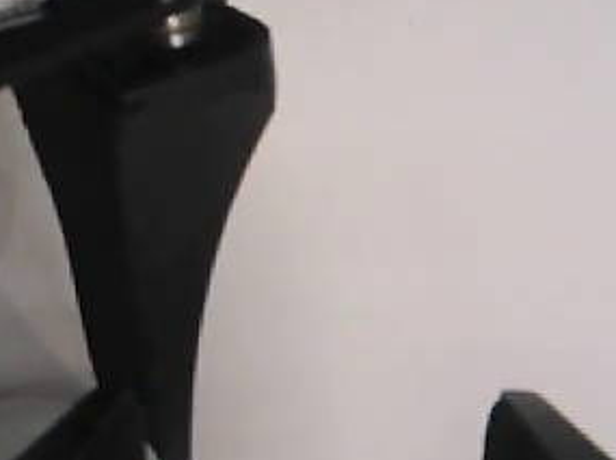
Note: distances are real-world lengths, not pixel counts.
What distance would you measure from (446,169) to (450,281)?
0.028 m

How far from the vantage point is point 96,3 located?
12.8 cm

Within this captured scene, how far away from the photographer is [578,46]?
10.70 inches

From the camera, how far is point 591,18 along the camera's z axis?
0.279 m

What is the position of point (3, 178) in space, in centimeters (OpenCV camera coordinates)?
(-5.3, -0.9, 18.6)

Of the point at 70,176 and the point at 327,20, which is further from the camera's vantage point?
the point at 327,20

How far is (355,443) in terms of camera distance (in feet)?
0.641

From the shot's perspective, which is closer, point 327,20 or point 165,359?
point 165,359

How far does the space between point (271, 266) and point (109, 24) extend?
0.294 ft

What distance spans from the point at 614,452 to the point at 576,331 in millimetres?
26

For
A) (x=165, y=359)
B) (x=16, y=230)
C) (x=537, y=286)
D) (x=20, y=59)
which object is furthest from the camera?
(x=537, y=286)

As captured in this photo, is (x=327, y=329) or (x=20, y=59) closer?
(x=20, y=59)

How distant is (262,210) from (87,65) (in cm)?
8.7

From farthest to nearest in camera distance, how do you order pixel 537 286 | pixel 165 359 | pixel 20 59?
pixel 537 286 → pixel 165 359 → pixel 20 59

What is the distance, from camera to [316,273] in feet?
0.694

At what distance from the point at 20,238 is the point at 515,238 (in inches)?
4.27

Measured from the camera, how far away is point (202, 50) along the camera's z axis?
13.4cm

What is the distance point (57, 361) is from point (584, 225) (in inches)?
5.00

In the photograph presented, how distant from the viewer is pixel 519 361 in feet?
0.723

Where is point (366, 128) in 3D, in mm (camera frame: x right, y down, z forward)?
(13, -22, 235)

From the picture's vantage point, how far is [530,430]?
10.5 centimetres

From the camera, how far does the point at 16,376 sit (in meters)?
0.171

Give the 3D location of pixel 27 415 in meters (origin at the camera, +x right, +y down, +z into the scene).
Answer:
(-0.037, 0.024, 0.140)
